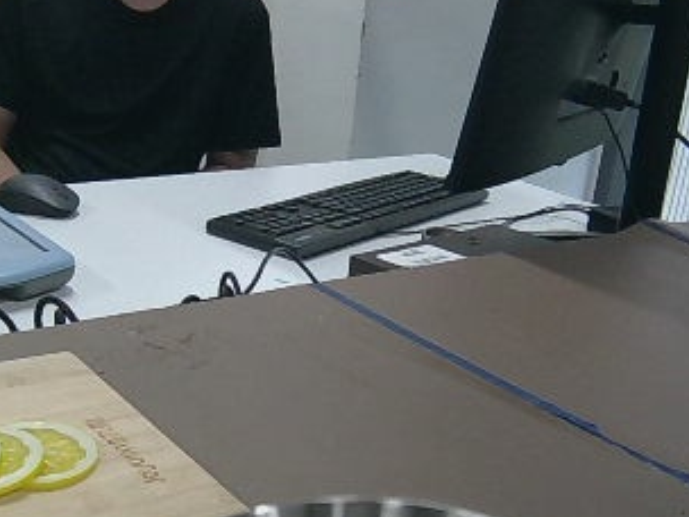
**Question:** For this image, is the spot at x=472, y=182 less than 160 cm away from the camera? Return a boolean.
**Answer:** true

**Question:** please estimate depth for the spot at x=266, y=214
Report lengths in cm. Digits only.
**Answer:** 129.4

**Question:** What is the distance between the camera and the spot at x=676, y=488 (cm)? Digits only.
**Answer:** 54.5

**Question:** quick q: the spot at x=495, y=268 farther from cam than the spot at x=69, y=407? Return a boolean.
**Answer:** true

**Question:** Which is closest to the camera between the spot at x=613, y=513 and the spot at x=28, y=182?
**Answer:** spot at x=613, y=513

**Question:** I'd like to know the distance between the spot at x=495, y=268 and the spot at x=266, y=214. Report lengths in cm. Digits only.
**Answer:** 46.8

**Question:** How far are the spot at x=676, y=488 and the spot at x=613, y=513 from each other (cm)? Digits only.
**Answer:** 5.2

